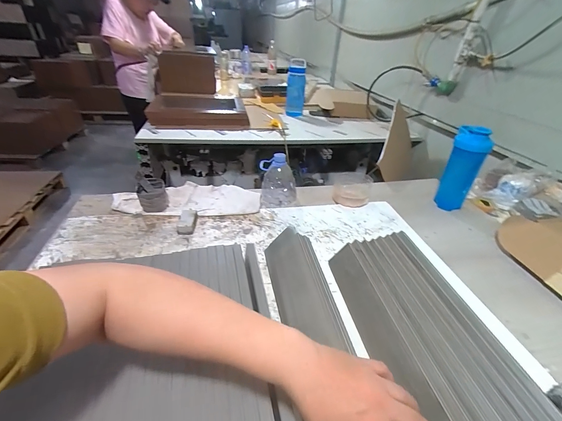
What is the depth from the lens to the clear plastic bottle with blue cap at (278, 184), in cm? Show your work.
Edges: (278, 152), (278, 207)
Real size across the line of sight ≈ 15.1 cm
Apparent size = 207 - 152 = 55 px
Focal length ≈ 280 px
Depth = focal length × real size / apparent size = 280 × 15.1 / 55 = 76.9 cm
